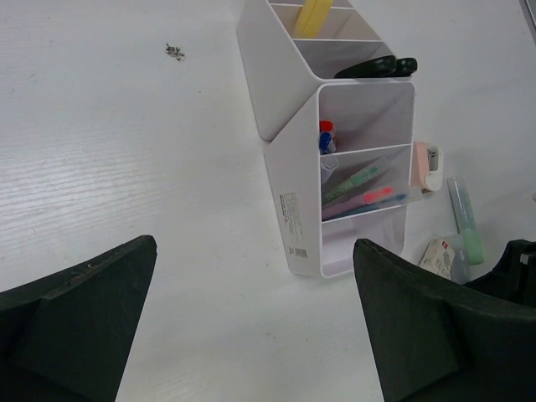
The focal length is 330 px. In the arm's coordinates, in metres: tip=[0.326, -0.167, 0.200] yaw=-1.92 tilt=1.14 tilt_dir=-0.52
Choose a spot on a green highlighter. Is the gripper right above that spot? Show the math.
Green highlighter: at (380, 167)
Going straight down, the gripper lands at: (194, 263)
Error right in the picture ≈ 0.155 m
Error up in the picture ≈ 0.087 m
Picture right, in the arm's axes = (cos(yaw), sin(yaw)) = (cos(-1.92), sin(-1.92)) = (-0.342, -0.940)
Picture up, in the arm's axes = (-sin(yaw), cos(yaw)) = (0.940, -0.342)
Move = error right × picture right + error up × picture up = 0.155 × (-0.342, -0.940) + 0.087 × (0.940, -0.342) = (0.029, -0.175) m
New position = tip + move = (0.326, -0.167) + (0.029, -0.175) = (0.355, -0.342) m
Length of the move = √(0.029² + (-0.175)²) = 0.177 m
Lined up (within 0.02 m)? 0.177 ≥ 0.02, so no
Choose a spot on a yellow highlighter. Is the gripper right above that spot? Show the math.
Yellow highlighter: at (306, 18)
Going straight down, the gripper lands at: (194, 263)
Error right in the picture ≈ 0.075 m
Error up in the picture ≈ 0.216 m
Picture right, in the arm's axes = (cos(yaw), sin(yaw)) = (cos(-1.92), sin(-1.92)) = (-0.342, -0.940)
Picture up, in the arm's axes = (-sin(yaw), cos(yaw)) = (0.940, -0.342)
Move = error right × picture right + error up × picture up = 0.075 × (-0.342, -0.940) + 0.216 × (0.940, -0.342) = (0.177, -0.144) m
New position = tip + move = (0.326, -0.167) + (0.177, -0.144) = (0.503, -0.311) m
Length of the move = √(0.177² + (-0.144)²) = 0.228 m
Lined up (within 0.02 m)? 0.228 ≥ 0.02, so no
